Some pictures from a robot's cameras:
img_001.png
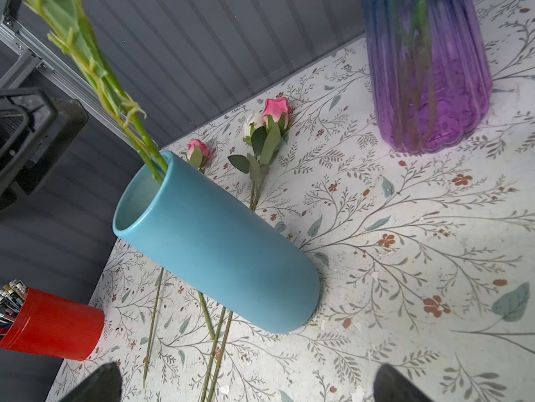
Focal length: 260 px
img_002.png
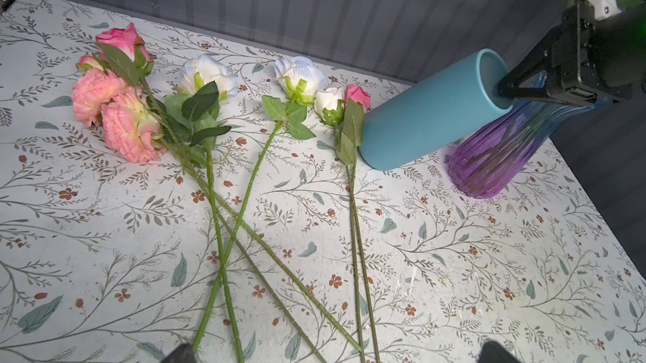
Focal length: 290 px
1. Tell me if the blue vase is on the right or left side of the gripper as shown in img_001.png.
left
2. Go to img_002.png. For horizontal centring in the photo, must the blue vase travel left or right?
left
